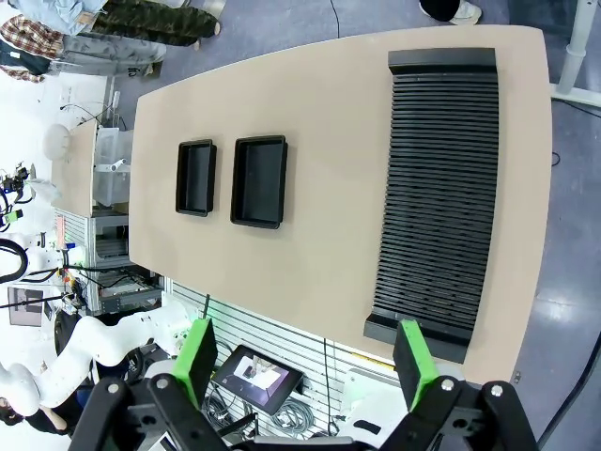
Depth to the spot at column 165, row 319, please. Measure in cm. 108cm
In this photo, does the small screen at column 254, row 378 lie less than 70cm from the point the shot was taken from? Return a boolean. false
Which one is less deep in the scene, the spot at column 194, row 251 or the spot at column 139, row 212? the spot at column 194, row 251
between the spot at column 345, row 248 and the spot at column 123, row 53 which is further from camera the spot at column 123, row 53
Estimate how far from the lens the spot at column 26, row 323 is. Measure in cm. 229cm
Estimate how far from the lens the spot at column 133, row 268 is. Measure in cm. 243cm
